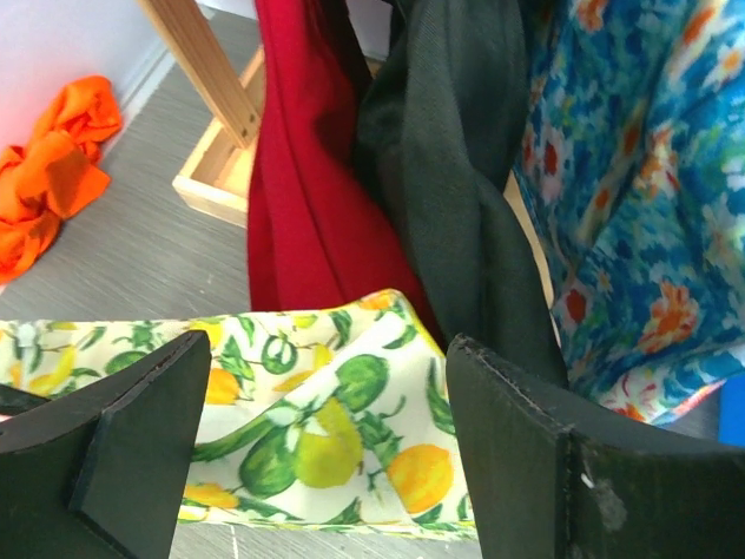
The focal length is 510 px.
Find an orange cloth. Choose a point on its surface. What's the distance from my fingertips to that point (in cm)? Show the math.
Where the fingertips would meet: at (324, 344), depth ≈ 14.9 cm
Orange cloth: at (35, 183), depth ≈ 59.8 cm
Ahead = object depth - fingertip depth = 59.8 - 14.9 = 44.9 cm
Right of the fingertips ≈ -35.0 cm
Down from the fingertips ≈ -13.5 cm
Total distance = √(ahead² + right² + down²) = √(44.9² + (-35.0)² + (-13.5)²) = 58.5 cm
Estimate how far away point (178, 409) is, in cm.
12.2
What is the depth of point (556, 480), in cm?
7.7
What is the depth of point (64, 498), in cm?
7.1
